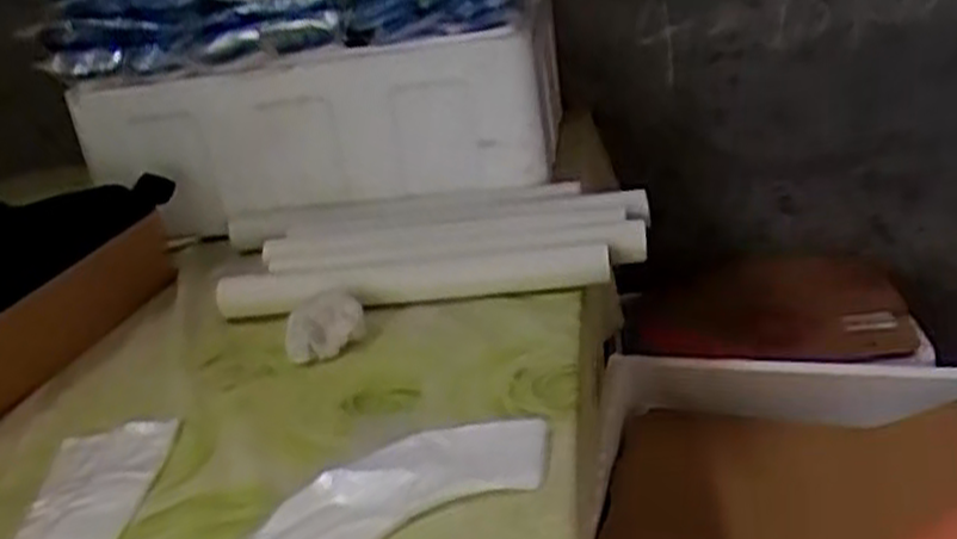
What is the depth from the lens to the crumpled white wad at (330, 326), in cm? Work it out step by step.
Opposite edges: (286, 326), (365, 326)
Physical span across the view ≈ 6.6 cm
Apparent span = 365 - 286 = 79 px
Focal length ≈ 940 px
Depth = focal length · physical span / apparent span = 940 · 6.6 / 79 = 78.5 cm
